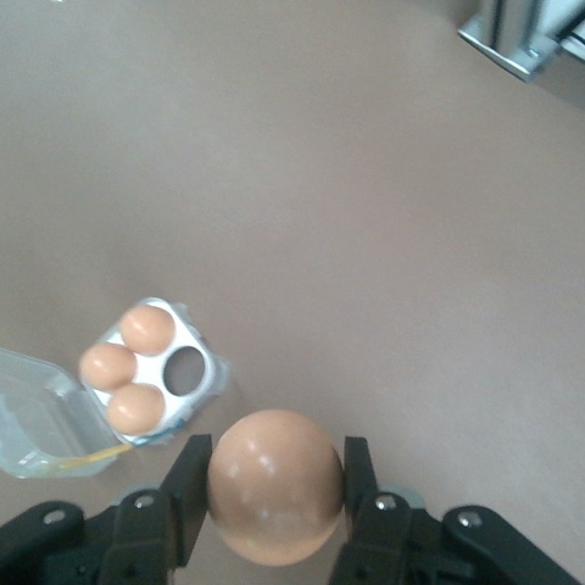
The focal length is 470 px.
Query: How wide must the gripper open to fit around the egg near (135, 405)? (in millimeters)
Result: around 43mm
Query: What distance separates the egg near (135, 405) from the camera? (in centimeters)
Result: around 36.0cm
